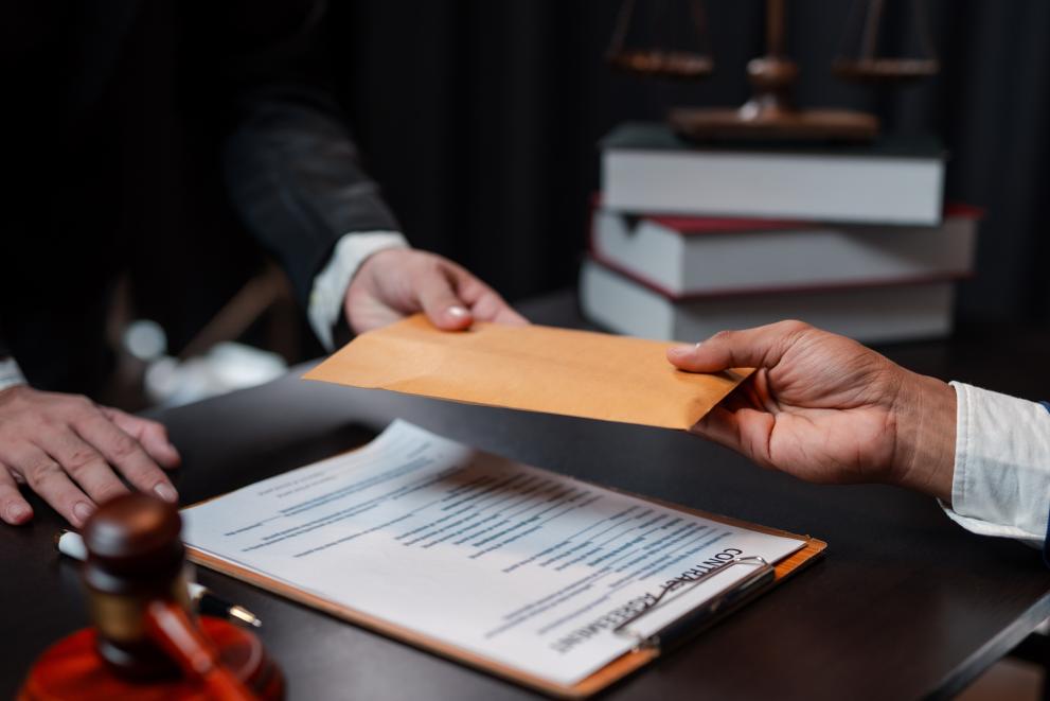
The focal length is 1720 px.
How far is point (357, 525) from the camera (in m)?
0.98
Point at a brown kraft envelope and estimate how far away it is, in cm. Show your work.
Location: (532, 371)
Edge pixels: (309, 371), (742, 381)
Size in the image = sqrt((742 - 309)**2 + (381 - 371)**2) = 433 px
Actual size ~ 25.3 cm
Depth = focal length * actual size / size in the image = 1720 * 25.3 / 433 = 100.5 cm
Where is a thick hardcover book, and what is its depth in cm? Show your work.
Location: (782, 252)
Edge pixels: (591, 249), (973, 252)
Size in the image = sqrt((973 - 591)**2 + (252 - 249)**2) = 382 px
Actual size ~ 31.8 cm
Depth = focal length * actual size / size in the image = 1720 * 31.8 / 382 = 143.2 cm
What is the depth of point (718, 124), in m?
1.47
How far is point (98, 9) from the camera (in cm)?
145.9
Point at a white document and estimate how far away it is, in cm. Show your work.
Location: (475, 548)
Edge pixels: (187, 510), (797, 548)
Size in the image = sqrt((797 - 187)**2 + (548 - 510)**2) = 611 px
Actual size ~ 33.9 cm
Depth = focal length * actual size / size in the image = 1720 * 33.9 / 611 = 95.4 cm
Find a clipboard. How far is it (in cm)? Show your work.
Location: (632, 629)
Edge pixels: (192, 560), (822, 549)
Size in the image = sqrt((822 - 192)**2 + (560 - 549)**2) = 630 px
Actual size ~ 31.6 cm
Depth = focal length * actual size / size in the image = 1720 * 31.6 / 630 = 86.3 cm
